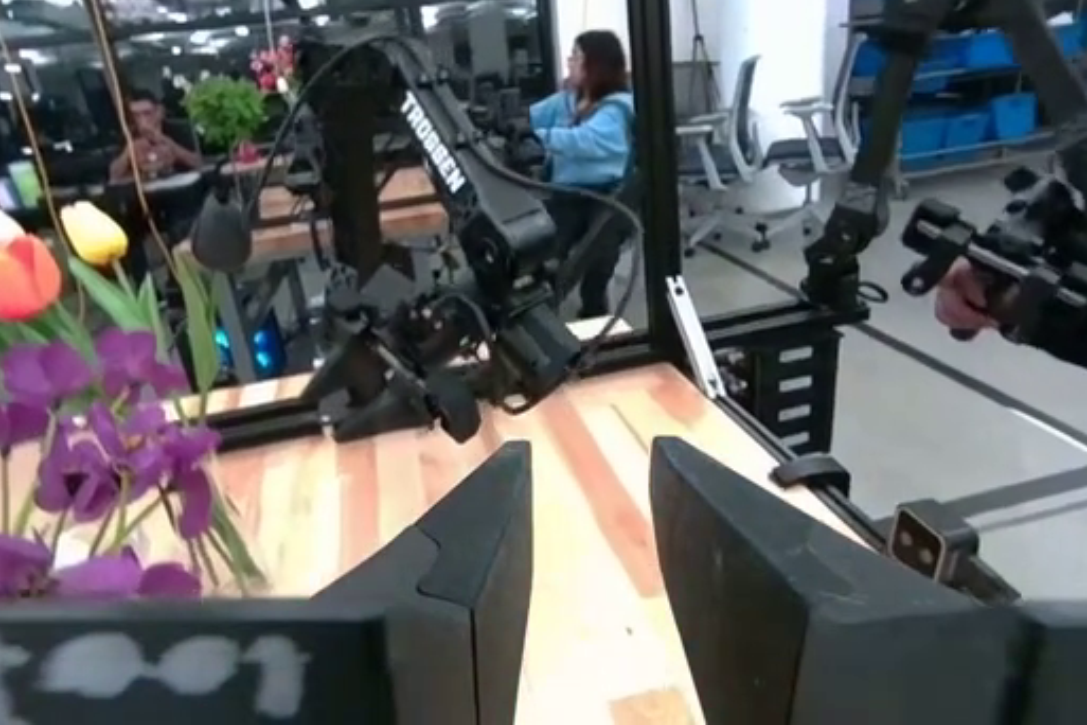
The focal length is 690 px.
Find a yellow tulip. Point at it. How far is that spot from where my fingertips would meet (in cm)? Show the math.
Where the fingertips would meet: at (597, 470), depth ≈ 11.0 cm
Yellow tulip: at (98, 240), depth ≈ 51.3 cm
Ahead = object depth − fingertip depth = 51.3 − 11.0 = 40.3 cm
Right of the fingertips ≈ -33.9 cm
Down from the fingertips ≈ -10.1 cm
Total distance = √(ahead² + right² + down²) = √(40.3² + (-33.9)² + (-10.1)²) = 53.6 cm
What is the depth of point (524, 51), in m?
4.293
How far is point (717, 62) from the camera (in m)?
4.228
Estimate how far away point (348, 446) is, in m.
0.757
